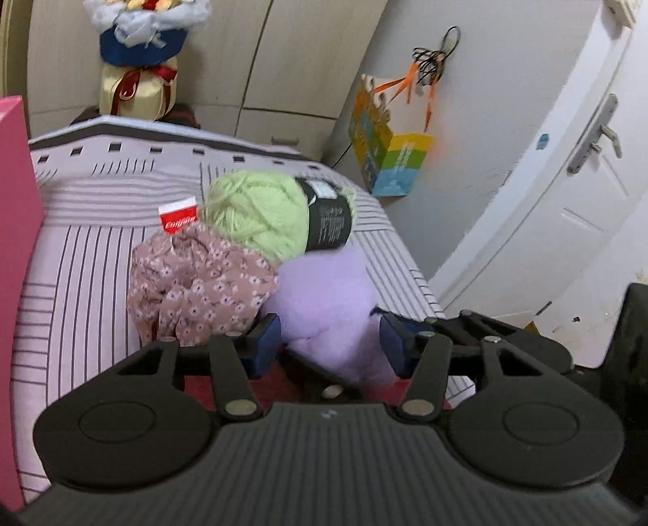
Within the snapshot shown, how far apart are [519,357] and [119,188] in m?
0.327

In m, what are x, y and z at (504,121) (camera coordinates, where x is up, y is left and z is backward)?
(0.250, -0.345, -0.477)

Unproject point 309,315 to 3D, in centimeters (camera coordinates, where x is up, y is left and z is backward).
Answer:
(-3.6, 1.0, -16.1)

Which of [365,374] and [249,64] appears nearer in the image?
[365,374]

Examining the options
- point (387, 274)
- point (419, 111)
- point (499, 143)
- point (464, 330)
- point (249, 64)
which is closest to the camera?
point (464, 330)

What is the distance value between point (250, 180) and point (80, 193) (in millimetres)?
190

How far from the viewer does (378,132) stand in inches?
24.56

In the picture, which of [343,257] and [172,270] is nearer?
[172,270]

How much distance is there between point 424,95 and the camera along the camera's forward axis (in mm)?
617

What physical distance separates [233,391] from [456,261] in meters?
0.656

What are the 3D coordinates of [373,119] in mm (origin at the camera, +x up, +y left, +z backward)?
(295, -106, -640)

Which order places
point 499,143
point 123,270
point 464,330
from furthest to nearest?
1. point 499,143
2. point 123,270
3. point 464,330

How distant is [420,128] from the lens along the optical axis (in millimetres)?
615

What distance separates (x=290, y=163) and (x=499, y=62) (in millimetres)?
491

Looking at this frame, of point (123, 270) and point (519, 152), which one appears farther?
point (519, 152)

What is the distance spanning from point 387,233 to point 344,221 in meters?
0.137

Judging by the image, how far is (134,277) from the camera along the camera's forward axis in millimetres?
159

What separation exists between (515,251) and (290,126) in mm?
808

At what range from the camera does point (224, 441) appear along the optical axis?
0.152 feet

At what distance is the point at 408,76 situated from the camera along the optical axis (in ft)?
1.837

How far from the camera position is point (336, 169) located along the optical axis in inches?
43.73

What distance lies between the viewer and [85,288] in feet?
0.549

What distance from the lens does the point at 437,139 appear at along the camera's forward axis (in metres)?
0.638
